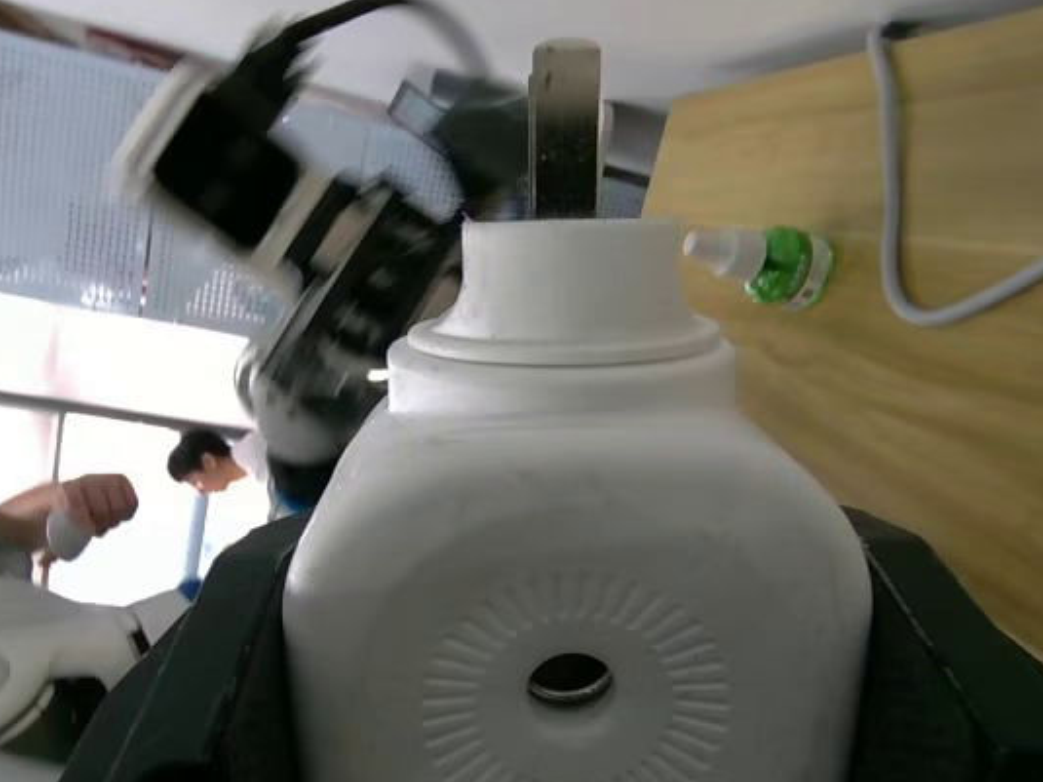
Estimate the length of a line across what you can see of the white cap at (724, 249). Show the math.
Real size ≈ 2.7 cm
Endpoints: (719, 273), (730, 228)
Size in the image = √((730 - 719)² + (273 - 228)²) = 46 px
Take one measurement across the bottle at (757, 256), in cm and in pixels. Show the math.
Real size ≈ 3.8 cm
Endpoints: (749, 294), (763, 233)
Size in the image = √((763 - 749)² + (294 - 233)²) = 63 px
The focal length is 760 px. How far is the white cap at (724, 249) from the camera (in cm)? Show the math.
Depth = focal length · real size / size in the image = 760 · 2.7 / 46 = 44.6 cm
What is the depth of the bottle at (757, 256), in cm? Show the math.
Depth = focal length · real size / size in the image = 760 · 3.8 / 63 = 45.8 cm
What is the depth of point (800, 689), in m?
0.072
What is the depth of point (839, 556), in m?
0.070
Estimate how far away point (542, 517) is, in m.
0.067
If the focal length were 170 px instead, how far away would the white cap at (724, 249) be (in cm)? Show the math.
Depth = focal length · real size / size in the image = 170 · 2.7 / 46 = 10.0 cm
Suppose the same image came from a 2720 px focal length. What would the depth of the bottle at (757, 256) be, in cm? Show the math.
Depth = focal length · real size / size in the image = 2720 · 3.8 / 63 = 164.1 cm
